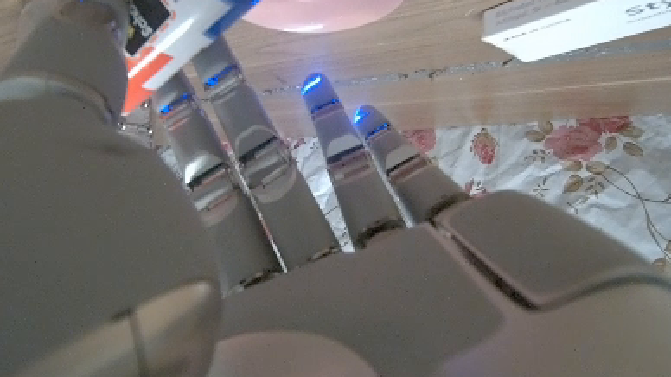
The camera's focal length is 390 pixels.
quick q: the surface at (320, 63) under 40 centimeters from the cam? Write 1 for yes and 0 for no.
1
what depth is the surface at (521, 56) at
26.0 centimeters
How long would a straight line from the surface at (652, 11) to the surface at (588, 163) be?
35.7 centimeters
